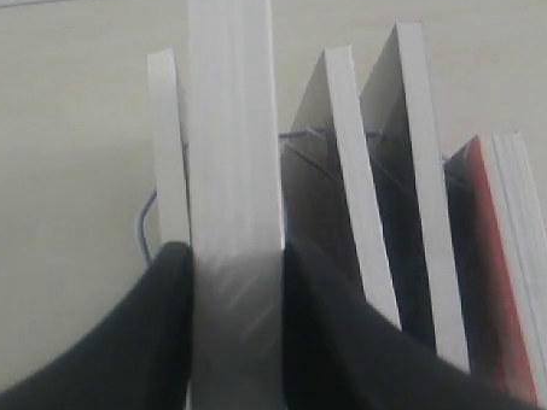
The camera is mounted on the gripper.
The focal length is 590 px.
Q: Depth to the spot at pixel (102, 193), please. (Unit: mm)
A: 453 mm or so.
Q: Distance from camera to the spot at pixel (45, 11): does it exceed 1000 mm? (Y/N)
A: N
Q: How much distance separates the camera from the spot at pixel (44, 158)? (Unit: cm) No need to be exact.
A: 46 cm or so.
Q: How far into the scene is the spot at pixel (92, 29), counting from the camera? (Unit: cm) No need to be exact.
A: Depth: 48 cm.
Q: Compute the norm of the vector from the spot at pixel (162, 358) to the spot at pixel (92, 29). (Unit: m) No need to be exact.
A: ~0.46 m
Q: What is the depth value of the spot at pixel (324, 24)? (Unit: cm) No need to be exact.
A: 48 cm or so.
